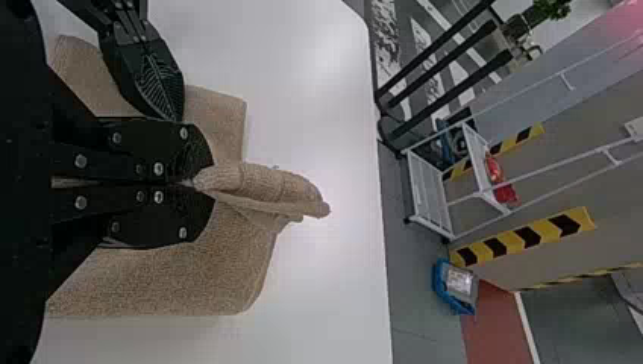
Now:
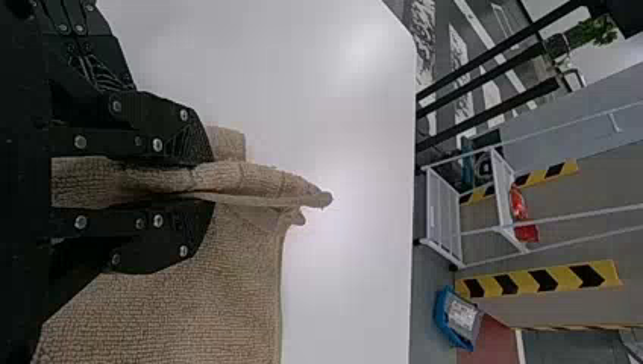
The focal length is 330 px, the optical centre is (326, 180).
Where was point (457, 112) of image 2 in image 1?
[428, 96]
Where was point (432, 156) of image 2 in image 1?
[410, 140]
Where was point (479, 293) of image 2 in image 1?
[473, 260]
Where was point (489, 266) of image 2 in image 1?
[477, 233]
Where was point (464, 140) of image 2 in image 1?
[439, 121]
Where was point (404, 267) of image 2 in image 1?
[374, 193]
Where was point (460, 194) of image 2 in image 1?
[442, 172]
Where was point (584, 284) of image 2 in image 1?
[564, 233]
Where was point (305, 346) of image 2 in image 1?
[298, 240]
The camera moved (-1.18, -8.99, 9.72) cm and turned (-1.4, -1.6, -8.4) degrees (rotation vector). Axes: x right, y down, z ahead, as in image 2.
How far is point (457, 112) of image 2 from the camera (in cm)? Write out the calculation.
Same point in image 1: (428, 96)
Lens distortion: small
With the camera's turn undone = (428, 96) rotated by (1.4, 1.6, 8.4) degrees = (451, 103)
Parallax in y = 103 - 112 = -9 px, too small to triangulate
Estimated depth ≈ 305.9 cm
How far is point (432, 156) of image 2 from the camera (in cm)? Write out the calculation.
Same point in image 1: (410, 140)
Lens distortion: small
With the camera's turn undone = (410, 140) rotated by (1.4, 1.6, 8.4) degrees = (426, 145)
Parallax in y = 145 - 156 = -11 px
Pixels from centre = 145 - 180 = -35 px
Depth = (focal length * move down - pixels from centre * move ahead) / parallax = (330 * (-8.99) - (-35) * 9.72) / (-11) = (-2966.7 - (-340.2)) / (-11) = -2626.5 / (-11) = 238.8 cm
